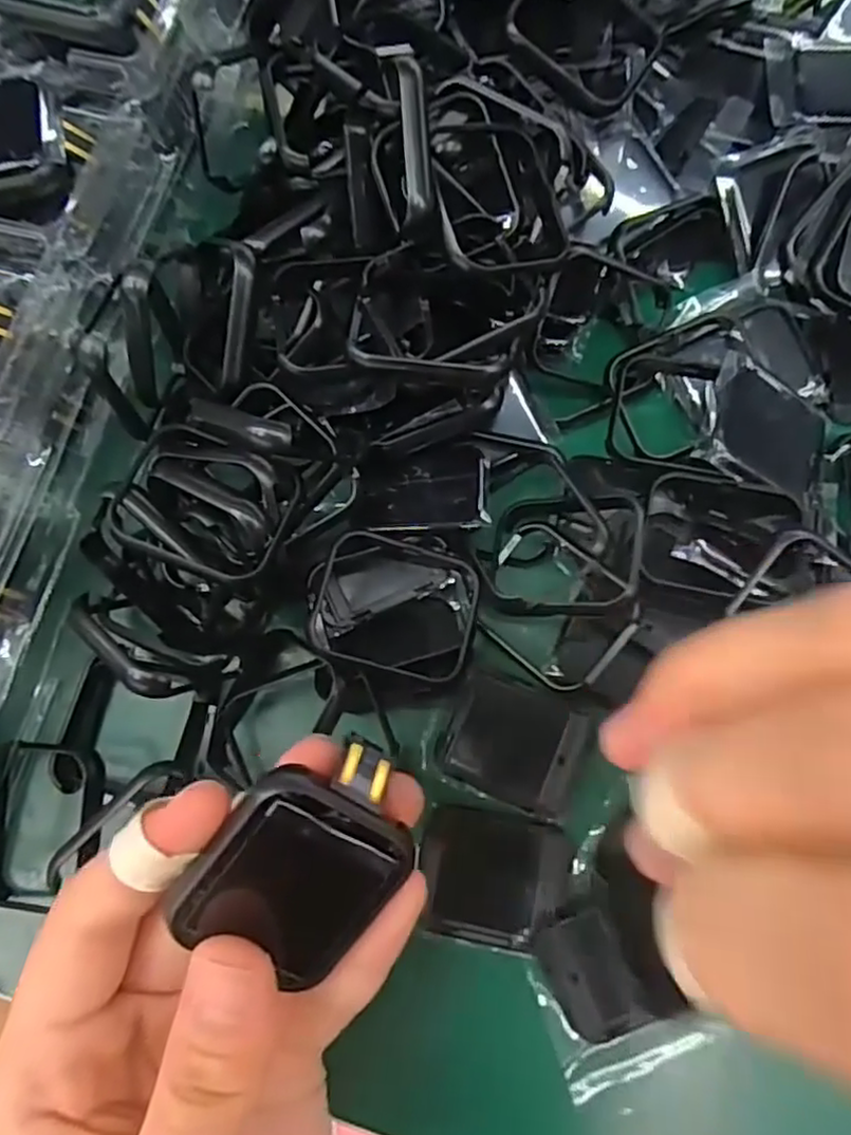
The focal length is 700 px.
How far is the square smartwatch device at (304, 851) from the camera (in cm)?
14.1
